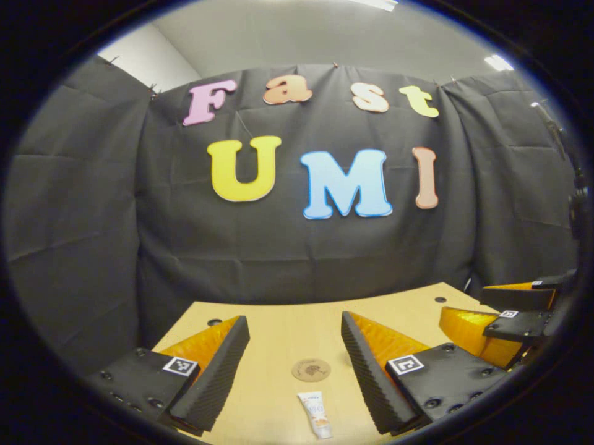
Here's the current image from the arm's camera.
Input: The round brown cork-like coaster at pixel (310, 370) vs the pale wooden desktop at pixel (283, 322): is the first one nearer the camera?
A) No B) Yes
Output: B
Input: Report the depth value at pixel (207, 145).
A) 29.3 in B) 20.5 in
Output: A
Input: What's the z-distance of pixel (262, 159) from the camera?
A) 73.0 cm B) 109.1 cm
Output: A
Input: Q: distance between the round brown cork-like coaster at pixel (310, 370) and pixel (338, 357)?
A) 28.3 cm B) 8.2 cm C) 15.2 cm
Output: B
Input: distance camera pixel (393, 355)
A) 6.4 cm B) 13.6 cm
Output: A
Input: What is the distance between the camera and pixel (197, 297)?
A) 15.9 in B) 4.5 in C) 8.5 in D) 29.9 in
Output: D
